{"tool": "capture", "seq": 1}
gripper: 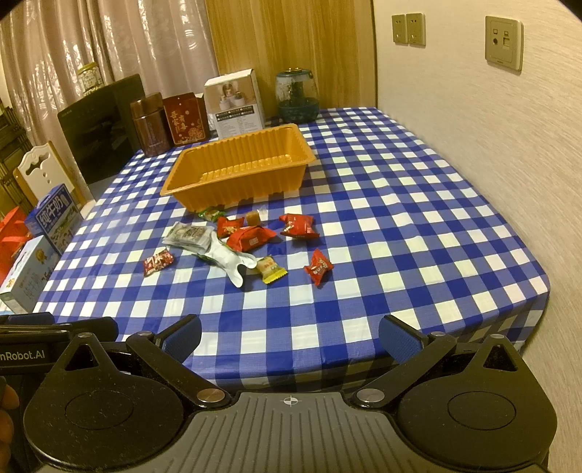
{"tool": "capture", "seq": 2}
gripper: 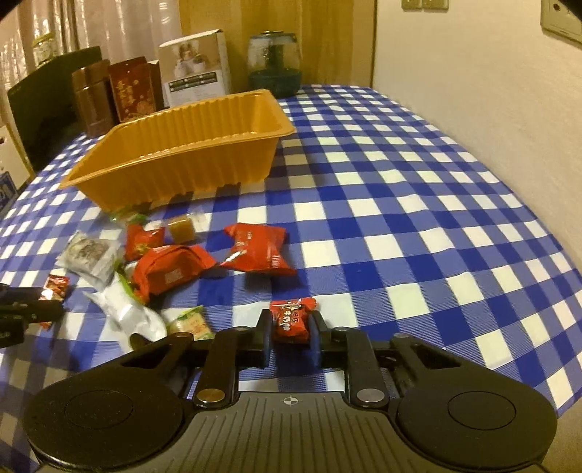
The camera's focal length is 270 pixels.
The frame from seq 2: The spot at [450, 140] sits 15.2 inches from the camera.
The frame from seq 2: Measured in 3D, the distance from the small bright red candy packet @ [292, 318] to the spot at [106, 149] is 14.7 inches.
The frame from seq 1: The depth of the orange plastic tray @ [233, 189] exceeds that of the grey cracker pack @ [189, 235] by 2.4 inches.
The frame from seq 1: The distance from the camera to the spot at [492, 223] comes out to 14.0 inches.
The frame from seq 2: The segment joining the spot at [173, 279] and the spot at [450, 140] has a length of 18.4 inches.
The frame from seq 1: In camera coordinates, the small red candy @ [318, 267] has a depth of 12.6 inches.
